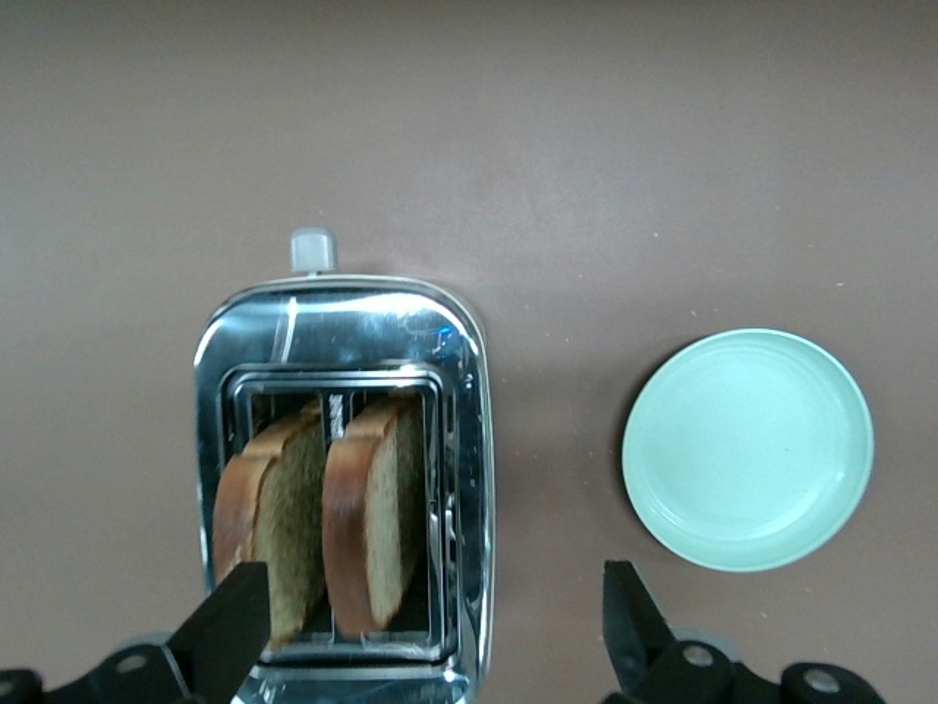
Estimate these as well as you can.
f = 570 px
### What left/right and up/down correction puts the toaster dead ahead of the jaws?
left: 5.7cm / up: 6.0cm

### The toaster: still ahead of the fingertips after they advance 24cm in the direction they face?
no

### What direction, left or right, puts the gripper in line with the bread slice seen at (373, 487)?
left

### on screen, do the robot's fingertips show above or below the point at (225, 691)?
above

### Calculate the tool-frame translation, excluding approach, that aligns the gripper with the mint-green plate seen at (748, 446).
right: 23.9cm / down: 3.8cm

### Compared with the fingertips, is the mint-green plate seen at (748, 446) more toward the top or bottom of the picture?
top

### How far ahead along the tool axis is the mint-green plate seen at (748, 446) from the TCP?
30.5cm

